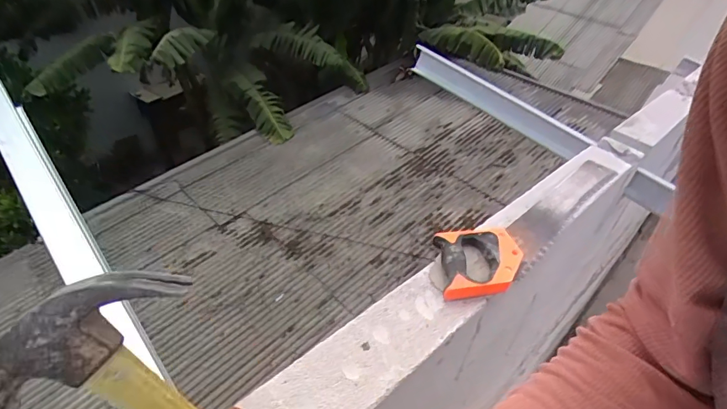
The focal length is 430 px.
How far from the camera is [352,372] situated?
1.578 feet

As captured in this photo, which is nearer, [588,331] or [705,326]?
[705,326]

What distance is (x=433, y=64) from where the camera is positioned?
1.255 metres

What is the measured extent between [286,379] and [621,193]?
93.9 centimetres

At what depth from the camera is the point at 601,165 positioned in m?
0.915

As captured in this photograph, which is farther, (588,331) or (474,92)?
(474,92)

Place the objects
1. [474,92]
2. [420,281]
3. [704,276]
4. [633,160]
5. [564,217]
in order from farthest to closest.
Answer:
[474,92], [633,160], [564,217], [420,281], [704,276]

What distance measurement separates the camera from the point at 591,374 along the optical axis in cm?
29.4

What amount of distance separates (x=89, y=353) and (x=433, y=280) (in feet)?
1.530

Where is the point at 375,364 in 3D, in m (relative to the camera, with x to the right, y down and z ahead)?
(0.014, 0.184, 0.493)

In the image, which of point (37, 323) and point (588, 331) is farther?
point (588, 331)

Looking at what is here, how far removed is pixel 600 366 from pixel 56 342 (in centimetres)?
32.6

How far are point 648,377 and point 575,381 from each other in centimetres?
4.7

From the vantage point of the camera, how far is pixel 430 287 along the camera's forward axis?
594mm

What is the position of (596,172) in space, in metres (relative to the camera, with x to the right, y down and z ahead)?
(0.486, -0.066, 0.893)

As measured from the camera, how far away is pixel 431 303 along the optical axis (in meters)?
0.574

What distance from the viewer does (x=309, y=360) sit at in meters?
0.490

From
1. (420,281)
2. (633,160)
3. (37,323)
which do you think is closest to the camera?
(37,323)

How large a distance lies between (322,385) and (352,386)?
3.3cm

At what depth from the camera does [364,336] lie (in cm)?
52.0

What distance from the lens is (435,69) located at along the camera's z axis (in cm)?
126.3

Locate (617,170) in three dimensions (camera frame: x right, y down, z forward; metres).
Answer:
(0.533, -0.071, 0.902)
